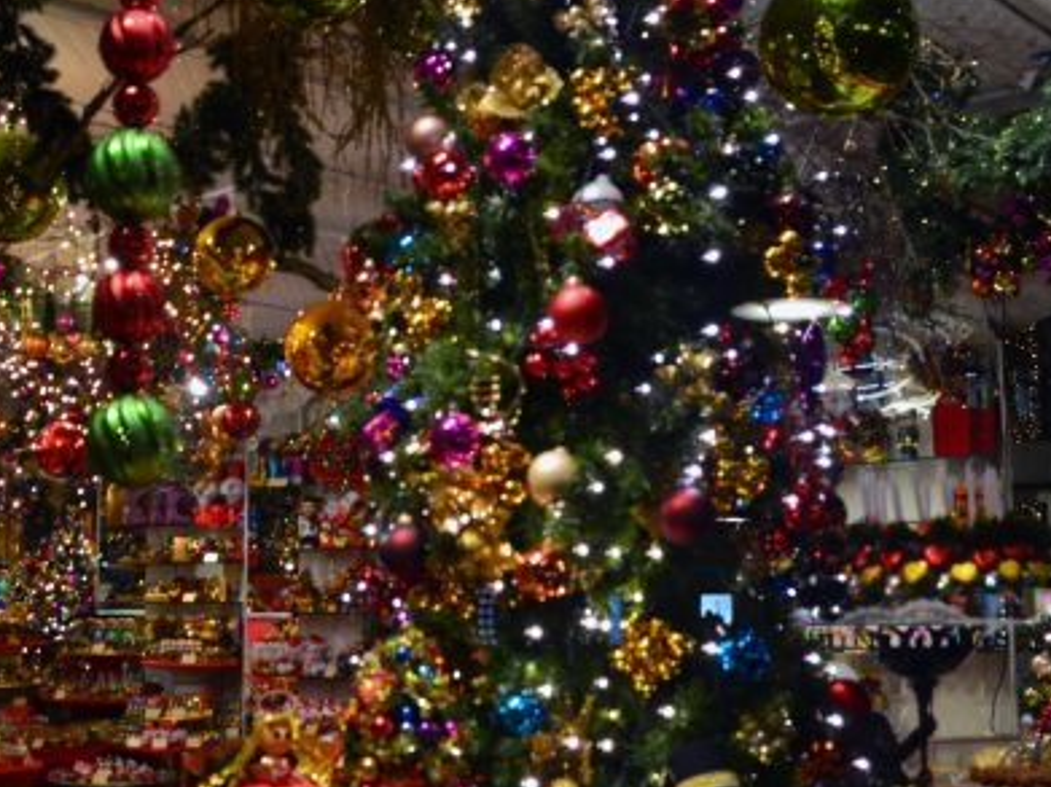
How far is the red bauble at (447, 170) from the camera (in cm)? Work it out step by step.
Opposite edges: (413, 173), (474, 173)
Actual span ≈ 14.8 cm
Apparent span = 474 - 413 = 61 px
Focal length ≈ 1490 px
Distance = focal length * actual span / apparent span = 1490 * 14.8 / 61 = 361.5 cm
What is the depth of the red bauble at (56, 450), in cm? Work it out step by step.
Opposite edges: (63, 414), (63, 478)
Actual span ≈ 11.5 cm
Apparent span = 478 - 414 = 64 px
Distance = focal length * actual span / apparent span = 1490 * 11.5 / 64 = 267.7 cm
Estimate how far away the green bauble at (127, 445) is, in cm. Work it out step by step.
Opposite edges: (131, 393), (131, 486)
Actual span ≈ 14.2 cm
Apparent span = 486 - 393 = 93 px
Distance = focal length * actual span / apparent span = 1490 * 14.2 / 93 = 227.5 cm
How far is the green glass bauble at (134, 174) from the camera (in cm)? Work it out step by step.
Opposite edges: (135, 127), (136, 221)
Actual span ≈ 14.1 cm
Apparent span = sqrt((136 - 135)^2 + (221 - 127)^2) = 94 px
Distance = focal length * actual span / apparent span = 1490 * 14.1 / 94 = 223.5 cm
